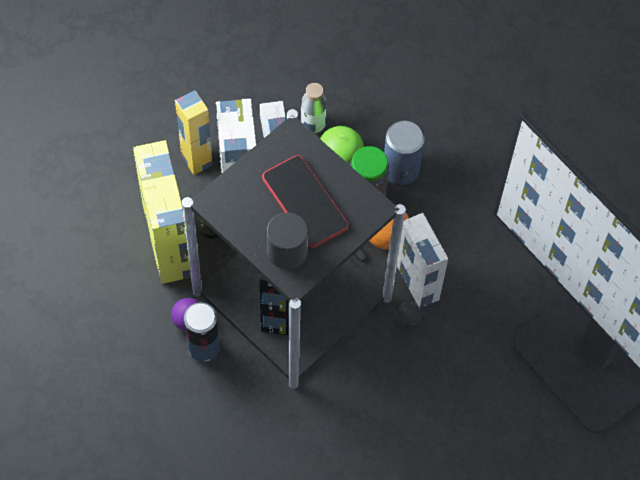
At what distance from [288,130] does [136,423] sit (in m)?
0.55

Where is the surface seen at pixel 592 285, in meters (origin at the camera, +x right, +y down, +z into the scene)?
(0.425, 0.071, 2.484)

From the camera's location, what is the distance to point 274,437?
2613 millimetres

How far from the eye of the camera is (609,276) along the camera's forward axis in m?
2.42

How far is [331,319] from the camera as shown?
2.69 m

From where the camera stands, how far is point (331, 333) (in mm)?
2680

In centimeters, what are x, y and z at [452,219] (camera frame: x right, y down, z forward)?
(23.3, -3.6, 279.6)

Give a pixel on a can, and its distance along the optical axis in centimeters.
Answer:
(202, 332), 255.1 centimeters

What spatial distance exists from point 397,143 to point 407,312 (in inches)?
11.46

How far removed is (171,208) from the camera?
255.5 centimetres

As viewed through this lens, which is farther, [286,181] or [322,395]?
[322,395]

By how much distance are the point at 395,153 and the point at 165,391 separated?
0.56 meters

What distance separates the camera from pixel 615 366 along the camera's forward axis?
2.67m

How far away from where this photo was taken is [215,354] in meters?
2.66

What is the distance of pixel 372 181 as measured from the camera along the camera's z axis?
2699mm

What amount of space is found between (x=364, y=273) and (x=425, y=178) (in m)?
0.22

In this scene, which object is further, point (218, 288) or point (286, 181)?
point (218, 288)
